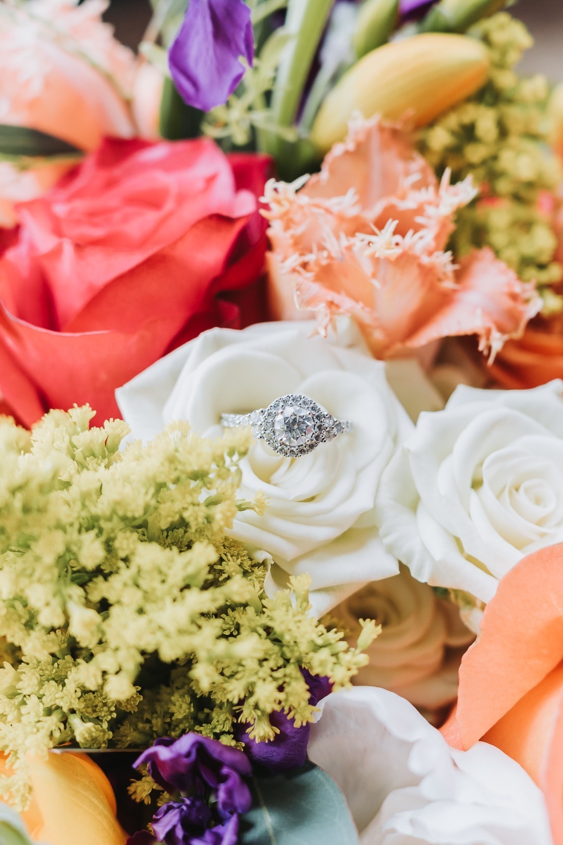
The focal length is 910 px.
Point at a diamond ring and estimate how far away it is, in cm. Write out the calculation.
Position in the image: (290, 424)
Edge pixels: (221, 421), (351, 429)
Size in pixels = √((351 − 221)² + (429 − 421)²) = 130 px
Real size ≈ 2.0 cm
Distance from the camera = focal length × real size ÷ size in pixels = 910 × 2.0 ÷ 130 = 14.0 cm
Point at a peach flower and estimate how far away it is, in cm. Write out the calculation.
Position in the image: (387, 250)
Edge pixels: (270, 182), (521, 331)
Size in pixels = √((521 − 270)² + (331 − 182)²) = 292 px
Real size ≈ 5.0 cm
Distance from the camera = focal length × real size ÷ size in pixels = 910 × 5.0 ÷ 292 = 15.6 cm
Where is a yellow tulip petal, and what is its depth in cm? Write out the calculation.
Position in the image: (403, 84)
Edge pixels: (316, 119), (486, 51)
Size in pixels = √((486 − 316)² + (119 − 51)²) = 183 px
Real size ≈ 3.4 cm
Distance from the camera = focal length × real size ÷ size in pixels = 910 × 3.4 ÷ 183 = 16.9 cm
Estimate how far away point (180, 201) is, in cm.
16.2
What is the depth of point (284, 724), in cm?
12.6
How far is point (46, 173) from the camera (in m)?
0.193
